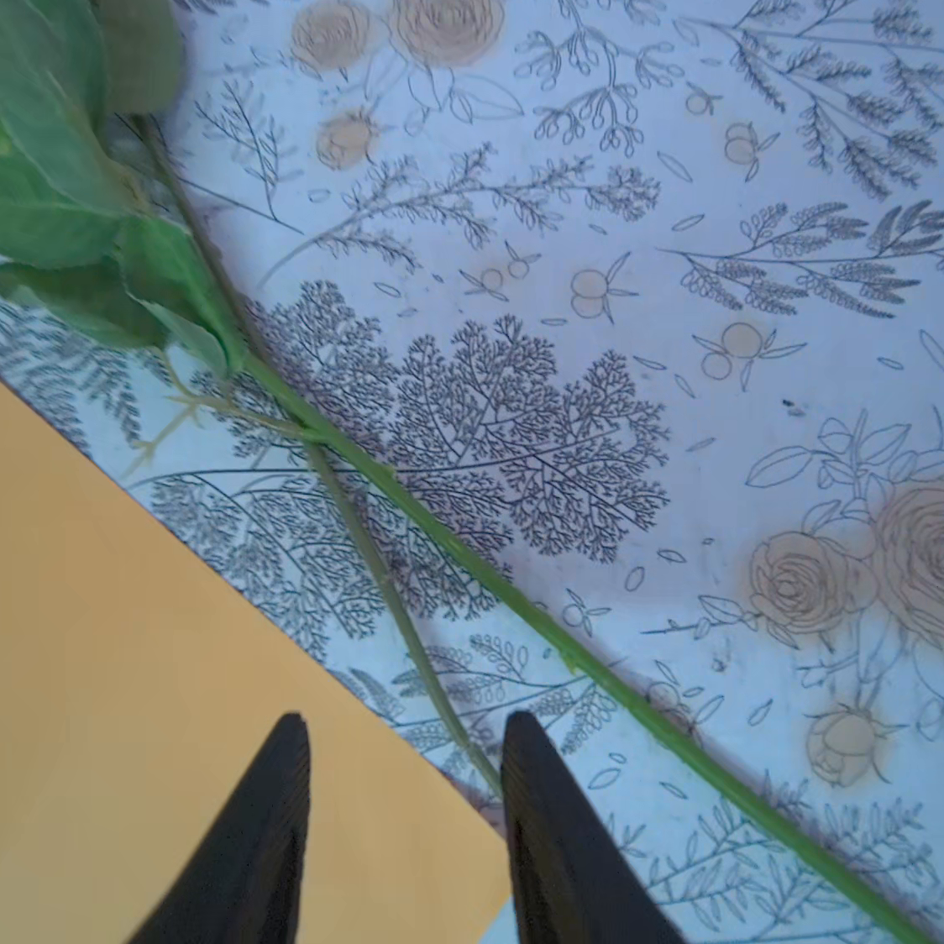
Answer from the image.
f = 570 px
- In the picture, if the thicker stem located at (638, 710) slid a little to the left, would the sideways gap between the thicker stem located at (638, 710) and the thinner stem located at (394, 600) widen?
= no
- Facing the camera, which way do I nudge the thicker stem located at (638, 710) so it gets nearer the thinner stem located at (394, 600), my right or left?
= right
